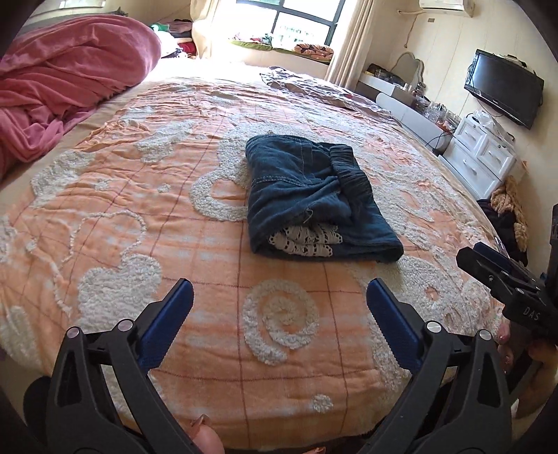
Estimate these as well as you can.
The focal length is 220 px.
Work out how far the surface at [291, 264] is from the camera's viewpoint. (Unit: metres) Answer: about 0.20 m
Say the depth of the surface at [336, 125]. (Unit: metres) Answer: about 0.57 m
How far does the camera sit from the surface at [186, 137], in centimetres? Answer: about 33 cm
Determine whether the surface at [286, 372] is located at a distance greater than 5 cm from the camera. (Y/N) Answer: Y
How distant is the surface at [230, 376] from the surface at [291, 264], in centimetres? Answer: about 11 cm
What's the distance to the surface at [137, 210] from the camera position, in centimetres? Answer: about 20 cm
